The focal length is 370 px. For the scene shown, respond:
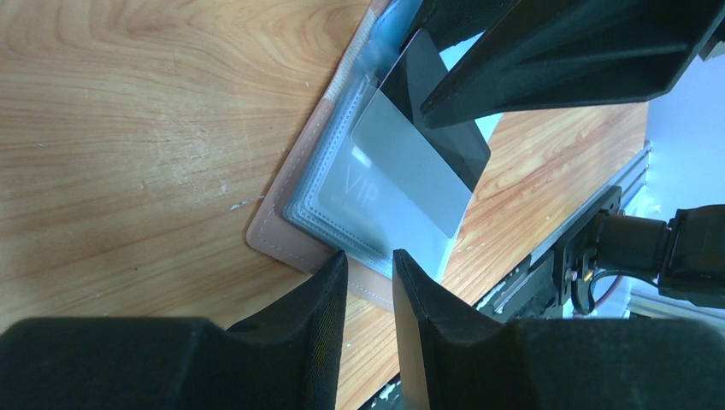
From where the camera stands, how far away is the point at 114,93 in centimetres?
9.2

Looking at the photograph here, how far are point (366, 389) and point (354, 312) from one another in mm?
45

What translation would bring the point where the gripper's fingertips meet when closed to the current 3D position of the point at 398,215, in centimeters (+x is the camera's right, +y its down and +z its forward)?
(1.3, -1.6, 0.8)

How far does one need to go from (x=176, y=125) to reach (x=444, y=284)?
166 millimetres

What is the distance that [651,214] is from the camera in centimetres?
63.7

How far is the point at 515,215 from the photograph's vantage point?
0.888 ft

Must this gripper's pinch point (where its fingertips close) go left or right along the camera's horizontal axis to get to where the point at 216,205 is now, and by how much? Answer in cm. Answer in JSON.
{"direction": "left", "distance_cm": 4.7}

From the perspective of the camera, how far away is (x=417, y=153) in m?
0.16

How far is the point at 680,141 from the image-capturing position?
574 millimetres

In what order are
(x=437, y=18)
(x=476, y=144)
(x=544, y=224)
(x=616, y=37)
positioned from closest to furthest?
(x=616, y=37) → (x=437, y=18) → (x=476, y=144) → (x=544, y=224)

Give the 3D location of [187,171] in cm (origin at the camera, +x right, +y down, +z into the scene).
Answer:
(-5.3, -1.1, 10.8)

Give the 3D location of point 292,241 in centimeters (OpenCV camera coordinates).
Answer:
(-2.8, 1.2, 13.7)

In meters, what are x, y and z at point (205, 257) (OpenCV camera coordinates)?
(-0.051, 0.015, 0.115)

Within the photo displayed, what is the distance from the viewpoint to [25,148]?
8.2 cm

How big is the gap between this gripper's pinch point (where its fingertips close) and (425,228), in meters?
0.04

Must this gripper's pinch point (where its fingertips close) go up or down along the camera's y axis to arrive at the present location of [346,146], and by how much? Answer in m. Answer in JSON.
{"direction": "up", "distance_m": 0.041}

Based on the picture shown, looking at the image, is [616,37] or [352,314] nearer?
[616,37]

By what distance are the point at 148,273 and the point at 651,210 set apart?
768 mm

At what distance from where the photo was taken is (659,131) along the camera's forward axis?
0.59 meters

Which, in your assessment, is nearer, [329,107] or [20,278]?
[20,278]

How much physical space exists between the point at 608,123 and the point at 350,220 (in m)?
0.39

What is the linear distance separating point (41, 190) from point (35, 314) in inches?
1.20

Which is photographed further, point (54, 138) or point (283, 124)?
point (283, 124)

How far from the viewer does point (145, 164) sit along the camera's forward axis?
0.327 feet

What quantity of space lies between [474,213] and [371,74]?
12.1 centimetres

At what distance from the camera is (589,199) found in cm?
40.1

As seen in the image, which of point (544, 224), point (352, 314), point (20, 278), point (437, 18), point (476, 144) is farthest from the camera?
point (544, 224)
